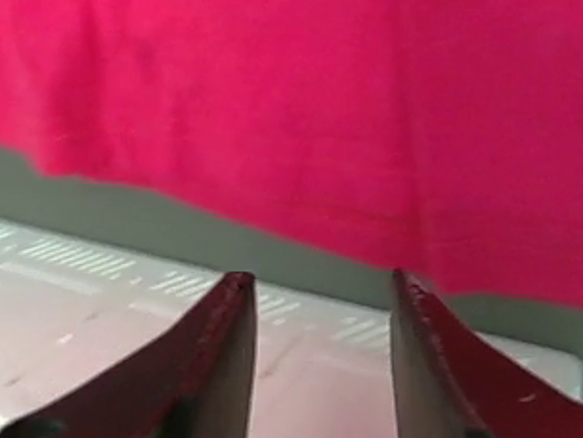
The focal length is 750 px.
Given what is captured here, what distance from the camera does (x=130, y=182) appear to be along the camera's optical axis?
276 mm

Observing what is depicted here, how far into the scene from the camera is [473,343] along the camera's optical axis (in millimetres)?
106

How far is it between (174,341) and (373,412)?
11.3cm

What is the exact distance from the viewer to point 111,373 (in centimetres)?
9.6

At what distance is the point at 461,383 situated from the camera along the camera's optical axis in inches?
3.54

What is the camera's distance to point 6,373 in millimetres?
256

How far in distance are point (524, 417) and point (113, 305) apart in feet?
0.726

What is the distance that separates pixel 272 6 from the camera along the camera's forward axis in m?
0.202

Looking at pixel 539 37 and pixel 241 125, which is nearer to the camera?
pixel 539 37

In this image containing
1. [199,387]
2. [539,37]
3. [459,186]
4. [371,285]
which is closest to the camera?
[199,387]

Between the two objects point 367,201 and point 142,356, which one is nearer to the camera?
point 142,356

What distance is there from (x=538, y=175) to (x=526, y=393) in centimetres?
10.5

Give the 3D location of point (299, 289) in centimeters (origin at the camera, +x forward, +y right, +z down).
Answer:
(26.2, 0.3, 2.4)

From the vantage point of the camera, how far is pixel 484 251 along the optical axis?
0.200 m

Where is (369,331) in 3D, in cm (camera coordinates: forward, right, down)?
(23.7, 2.5, 3.6)

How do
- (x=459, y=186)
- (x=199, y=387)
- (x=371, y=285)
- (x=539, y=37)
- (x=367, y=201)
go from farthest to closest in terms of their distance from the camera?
1. (x=371, y=285)
2. (x=367, y=201)
3. (x=459, y=186)
4. (x=539, y=37)
5. (x=199, y=387)

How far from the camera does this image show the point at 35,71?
262 millimetres

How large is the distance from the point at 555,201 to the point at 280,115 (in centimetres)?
8.2

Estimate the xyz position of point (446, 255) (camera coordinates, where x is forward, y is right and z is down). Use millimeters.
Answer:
(202, 42, 10)

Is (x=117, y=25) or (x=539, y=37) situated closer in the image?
(x=539, y=37)

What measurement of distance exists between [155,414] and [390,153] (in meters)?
0.136

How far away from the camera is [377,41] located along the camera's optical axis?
189 mm

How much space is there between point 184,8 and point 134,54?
31mm
